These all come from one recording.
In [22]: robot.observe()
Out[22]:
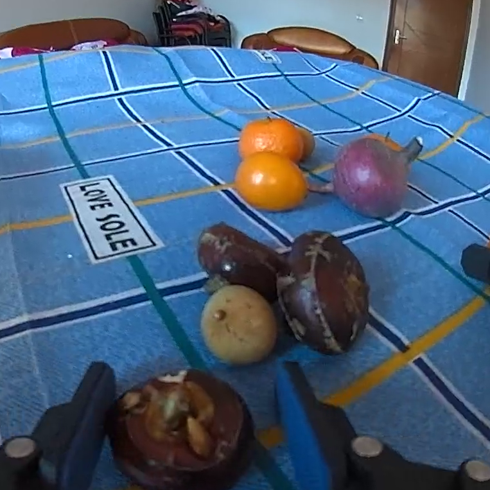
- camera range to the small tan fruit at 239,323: 12.7 cm
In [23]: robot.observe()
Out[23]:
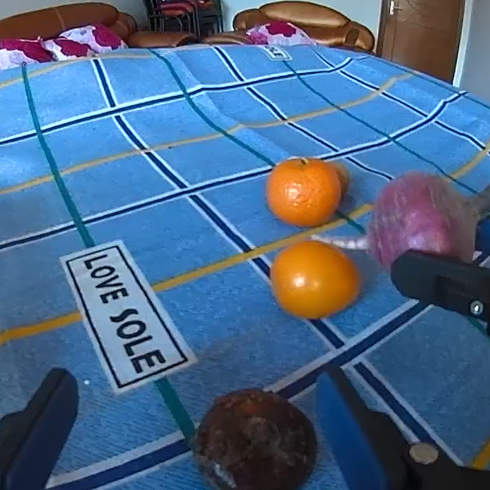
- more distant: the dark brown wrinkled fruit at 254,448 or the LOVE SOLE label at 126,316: the LOVE SOLE label
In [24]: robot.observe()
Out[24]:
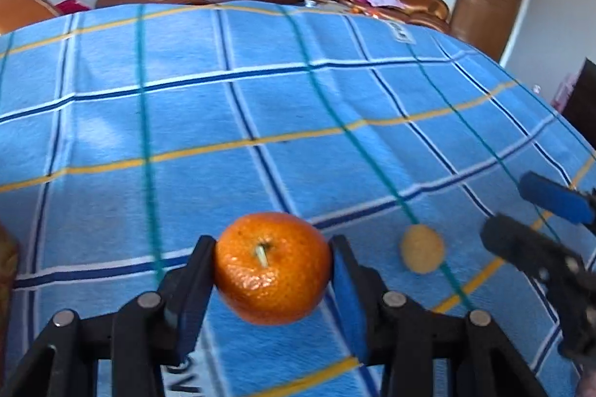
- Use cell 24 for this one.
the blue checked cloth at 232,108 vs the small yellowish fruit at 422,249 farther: the blue checked cloth
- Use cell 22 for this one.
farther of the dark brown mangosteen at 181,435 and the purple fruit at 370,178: the purple fruit
